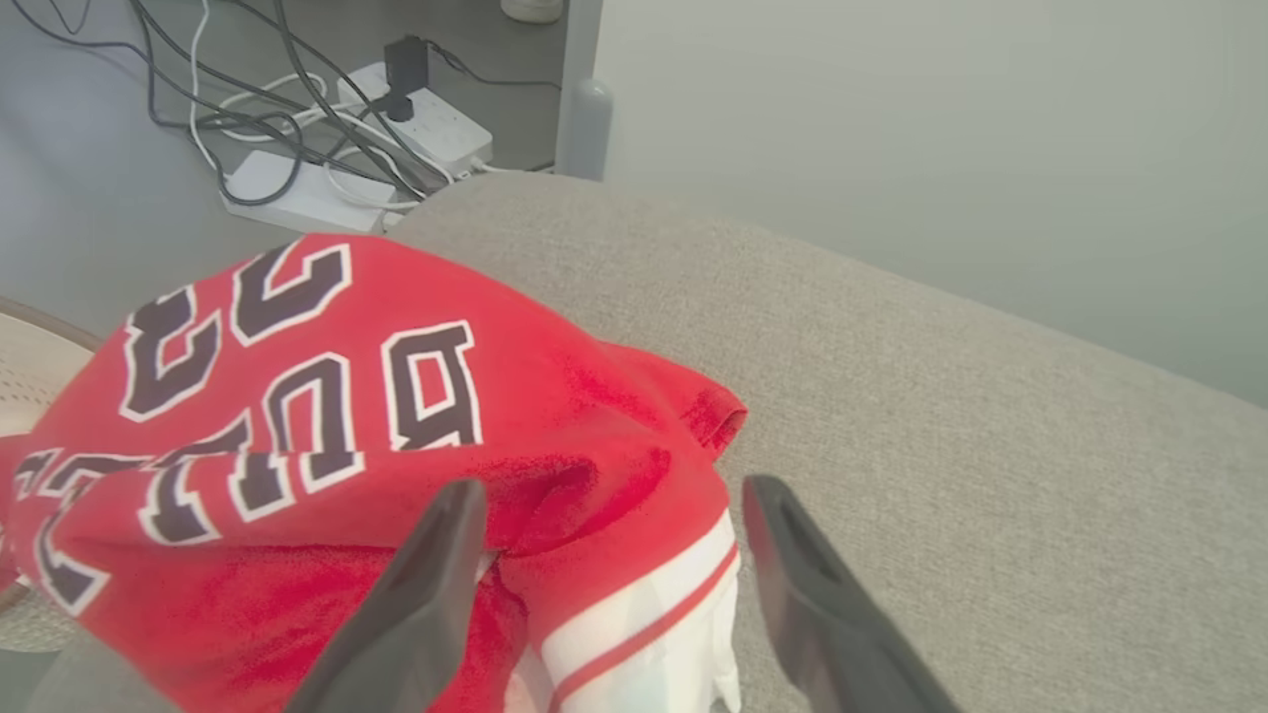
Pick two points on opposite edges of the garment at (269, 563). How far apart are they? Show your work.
Real size: about 16.2 cm
Edge pixels: (17, 559), (736, 571)
Apparent size = sqrt((736 - 17)^2 + (571 - 559)^2) = 719 px
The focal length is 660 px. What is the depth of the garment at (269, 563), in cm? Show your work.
Depth = focal length * real size / apparent size = 660 * 16.2 / 719 = 14.9 cm
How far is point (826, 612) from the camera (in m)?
0.075
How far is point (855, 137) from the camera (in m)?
0.588
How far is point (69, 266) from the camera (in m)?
0.784
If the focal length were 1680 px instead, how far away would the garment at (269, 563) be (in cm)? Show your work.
Depth = focal length * real size / apparent size = 1680 * 16.2 / 719 = 37.9 cm
